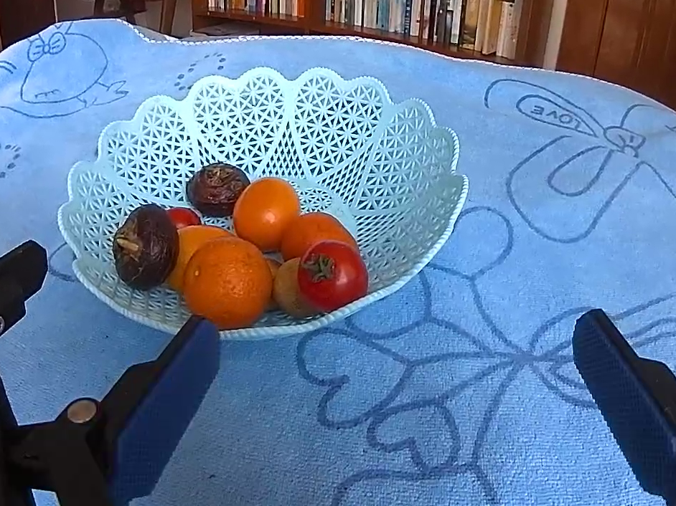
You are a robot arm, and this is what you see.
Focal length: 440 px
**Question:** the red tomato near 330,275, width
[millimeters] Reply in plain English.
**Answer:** The span of the red tomato near 330,275 from edge to edge is 25 millimeters.

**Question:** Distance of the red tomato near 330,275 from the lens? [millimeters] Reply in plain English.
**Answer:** From the viewpoint of this photo, the red tomato near 330,275 is 154 millimeters away.

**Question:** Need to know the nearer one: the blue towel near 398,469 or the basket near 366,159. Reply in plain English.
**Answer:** Of the blue towel near 398,469 and the basket near 366,159, the one in front from the camera's view is the blue towel.

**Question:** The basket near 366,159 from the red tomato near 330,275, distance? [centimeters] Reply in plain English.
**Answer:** The Euclidean distance from the basket near 366,159 to the red tomato near 330,275 measures 14.3 centimeters.

